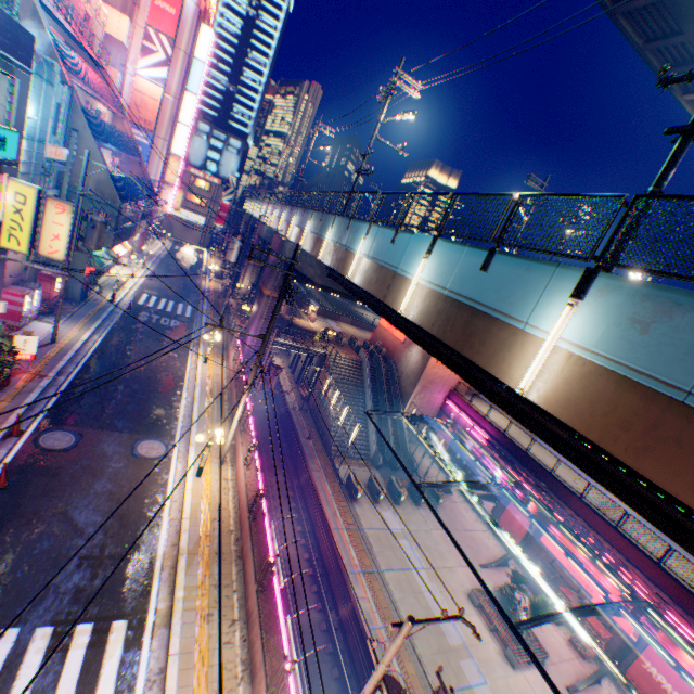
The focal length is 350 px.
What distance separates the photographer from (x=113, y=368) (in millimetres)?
19078

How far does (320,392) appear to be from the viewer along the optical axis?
115 feet

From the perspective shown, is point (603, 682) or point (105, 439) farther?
point (603, 682)

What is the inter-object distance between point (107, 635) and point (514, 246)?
13402mm

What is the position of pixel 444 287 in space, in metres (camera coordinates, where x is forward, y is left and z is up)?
(9.54, -2.67, 1.62)

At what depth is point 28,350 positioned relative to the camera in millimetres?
15695

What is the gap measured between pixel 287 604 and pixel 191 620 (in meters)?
10.6

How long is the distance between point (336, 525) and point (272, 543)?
1071 centimetres

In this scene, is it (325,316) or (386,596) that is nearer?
(386,596)

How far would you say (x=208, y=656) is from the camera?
8.81 m

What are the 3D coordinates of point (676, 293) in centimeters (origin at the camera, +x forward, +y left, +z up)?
(496, -471, 77)

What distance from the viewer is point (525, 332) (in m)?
6.99

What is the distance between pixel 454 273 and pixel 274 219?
102 feet

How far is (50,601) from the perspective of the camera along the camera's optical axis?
28.8 ft

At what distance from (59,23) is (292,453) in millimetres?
35621

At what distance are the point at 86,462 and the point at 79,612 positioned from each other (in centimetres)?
560

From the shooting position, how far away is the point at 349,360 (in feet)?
121

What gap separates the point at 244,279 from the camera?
40656 millimetres

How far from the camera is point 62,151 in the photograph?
19.1 meters

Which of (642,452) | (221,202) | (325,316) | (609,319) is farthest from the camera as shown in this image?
(221,202)

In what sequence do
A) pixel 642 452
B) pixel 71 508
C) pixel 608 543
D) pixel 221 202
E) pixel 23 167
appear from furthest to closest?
pixel 221 202 → pixel 608 543 → pixel 23 167 → pixel 71 508 → pixel 642 452

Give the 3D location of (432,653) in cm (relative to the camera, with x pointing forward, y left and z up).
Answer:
(1750, -429, -1545)

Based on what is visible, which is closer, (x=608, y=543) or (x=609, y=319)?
(x=609, y=319)
